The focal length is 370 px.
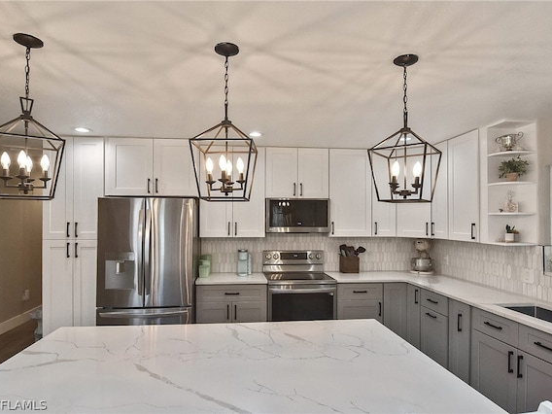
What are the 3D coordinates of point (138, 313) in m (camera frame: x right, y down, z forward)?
(-1.25, 0.97, 3.44)

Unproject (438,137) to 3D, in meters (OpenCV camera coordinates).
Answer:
(1.58, -0.67, 3.55)

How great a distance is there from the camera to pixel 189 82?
2201 mm

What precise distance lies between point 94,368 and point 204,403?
58 cm

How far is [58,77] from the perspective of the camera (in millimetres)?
2141

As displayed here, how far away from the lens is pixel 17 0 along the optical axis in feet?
4.59

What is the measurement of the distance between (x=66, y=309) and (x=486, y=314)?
370 cm

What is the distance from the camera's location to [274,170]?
13.5 ft

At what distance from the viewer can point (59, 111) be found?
284 cm

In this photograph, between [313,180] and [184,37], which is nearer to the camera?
[184,37]

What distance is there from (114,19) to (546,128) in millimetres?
3045

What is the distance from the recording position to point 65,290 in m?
3.66

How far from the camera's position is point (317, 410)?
1.18m

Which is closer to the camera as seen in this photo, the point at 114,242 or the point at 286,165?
the point at 114,242

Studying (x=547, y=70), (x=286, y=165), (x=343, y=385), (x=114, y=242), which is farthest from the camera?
(x=286, y=165)

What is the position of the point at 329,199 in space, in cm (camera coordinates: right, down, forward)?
(61, -8, 416)

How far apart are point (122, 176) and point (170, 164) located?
48 cm

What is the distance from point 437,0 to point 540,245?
93.2 inches

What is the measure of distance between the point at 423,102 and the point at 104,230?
2936mm

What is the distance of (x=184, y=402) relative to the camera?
4.10 feet

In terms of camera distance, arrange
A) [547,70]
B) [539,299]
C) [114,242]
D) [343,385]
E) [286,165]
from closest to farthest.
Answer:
1. [343,385]
2. [547,70]
3. [539,299]
4. [114,242]
5. [286,165]

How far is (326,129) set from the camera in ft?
11.0

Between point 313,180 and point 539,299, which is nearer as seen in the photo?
point 539,299
